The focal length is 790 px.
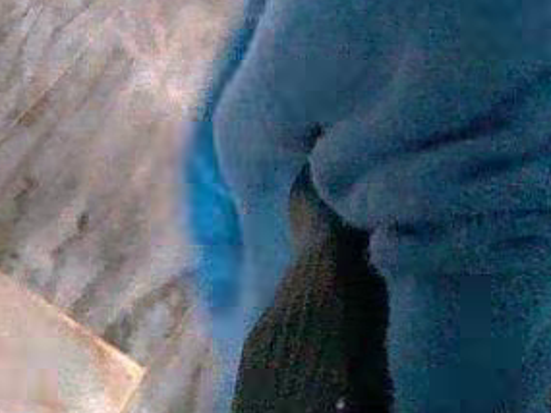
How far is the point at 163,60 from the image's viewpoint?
35.32 inches

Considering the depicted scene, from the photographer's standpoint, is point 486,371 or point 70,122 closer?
point 486,371

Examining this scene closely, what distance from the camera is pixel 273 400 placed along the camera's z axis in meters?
0.06

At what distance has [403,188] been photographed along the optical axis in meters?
0.06

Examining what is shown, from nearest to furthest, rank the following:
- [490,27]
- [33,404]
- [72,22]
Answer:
[490,27] < [33,404] < [72,22]

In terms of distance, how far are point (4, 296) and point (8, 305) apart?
0.037 ft

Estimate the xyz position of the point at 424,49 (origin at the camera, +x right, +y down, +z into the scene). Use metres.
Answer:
(0.011, -0.012, 0.059)

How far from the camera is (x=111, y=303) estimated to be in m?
0.79

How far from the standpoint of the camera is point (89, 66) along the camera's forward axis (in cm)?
90.3

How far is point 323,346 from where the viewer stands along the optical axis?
0.07m

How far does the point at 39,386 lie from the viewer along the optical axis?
2.495 ft

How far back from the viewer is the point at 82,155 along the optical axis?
0.86 m

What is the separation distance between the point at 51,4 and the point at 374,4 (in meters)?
0.95

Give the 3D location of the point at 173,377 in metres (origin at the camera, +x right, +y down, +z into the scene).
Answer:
(-0.094, 0.158, 0.753)

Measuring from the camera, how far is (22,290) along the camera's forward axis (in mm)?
801

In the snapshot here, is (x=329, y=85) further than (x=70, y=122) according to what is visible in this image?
No

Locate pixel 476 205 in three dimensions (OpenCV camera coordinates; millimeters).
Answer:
(16, 0, 60)

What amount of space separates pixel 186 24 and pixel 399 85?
0.89 meters

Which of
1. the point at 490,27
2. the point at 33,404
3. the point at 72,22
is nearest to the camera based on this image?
the point at 490,27

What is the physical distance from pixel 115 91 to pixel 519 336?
86.1cm

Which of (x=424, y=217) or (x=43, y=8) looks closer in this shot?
(x=424, y=217)

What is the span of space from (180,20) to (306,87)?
0.88 meters

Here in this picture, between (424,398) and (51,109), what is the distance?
87.0 centimetres
